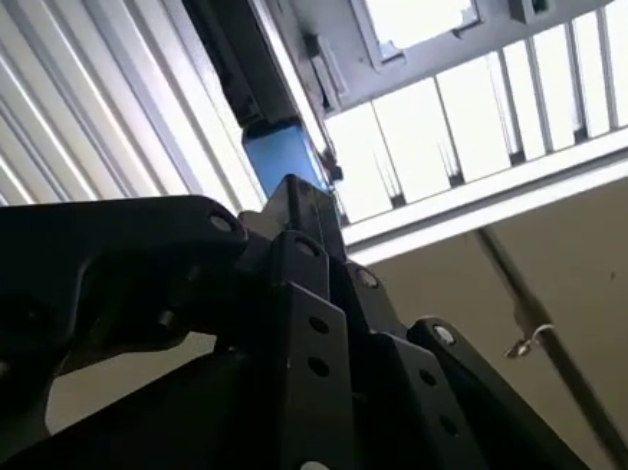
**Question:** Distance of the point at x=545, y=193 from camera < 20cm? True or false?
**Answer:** false

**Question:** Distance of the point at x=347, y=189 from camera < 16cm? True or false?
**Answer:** false

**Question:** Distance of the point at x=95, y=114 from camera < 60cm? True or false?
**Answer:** true

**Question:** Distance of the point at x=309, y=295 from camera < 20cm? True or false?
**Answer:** true

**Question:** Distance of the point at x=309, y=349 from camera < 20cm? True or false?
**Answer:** true

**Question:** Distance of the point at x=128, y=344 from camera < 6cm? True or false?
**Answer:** false

